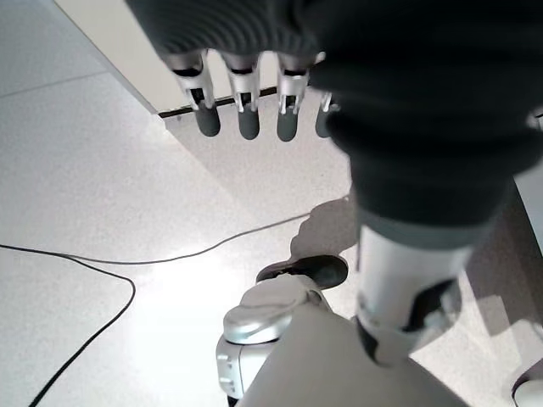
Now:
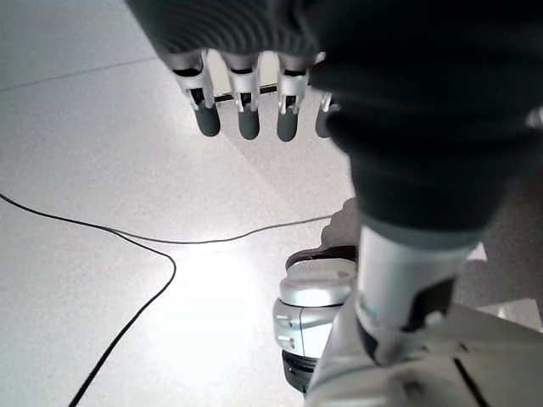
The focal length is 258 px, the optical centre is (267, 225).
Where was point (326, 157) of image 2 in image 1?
[290, 167]
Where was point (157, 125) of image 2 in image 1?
[113, 142]
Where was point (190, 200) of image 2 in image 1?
[152, 219]
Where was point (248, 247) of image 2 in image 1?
[214, 263]
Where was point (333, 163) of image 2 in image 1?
[299, 172]
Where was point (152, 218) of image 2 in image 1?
[112, 241]
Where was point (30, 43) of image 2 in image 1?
out of view
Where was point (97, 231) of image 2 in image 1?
[54, 259]
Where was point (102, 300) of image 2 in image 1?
[62, 333]
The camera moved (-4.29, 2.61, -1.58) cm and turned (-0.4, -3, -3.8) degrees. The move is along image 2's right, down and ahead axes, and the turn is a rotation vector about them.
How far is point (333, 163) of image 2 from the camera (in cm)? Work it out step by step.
Same point in image 1: (299, 172)
Lens distortion: small
With the camera's turn undone = (299, 172) rotated by (0.4, 3, 3.8) degrees = (316, 172)
Disparity in x = 316 − 333 = -17 px
Pixels from centre = 316 − 267 = 49 px
Depth = (focal length × move right − pixels from centre × move ahead) / disparity = (258 × (-4.29) − 49 × (-1.58)) / (-17) = (-1106.82 − (-77.42)) / (-17) = -1029.4 / (-17) = 60.6 cm
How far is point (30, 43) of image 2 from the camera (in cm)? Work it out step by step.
Same point in image 1: out of view, so can't triangulate
Depth ≈ 75.4 cm
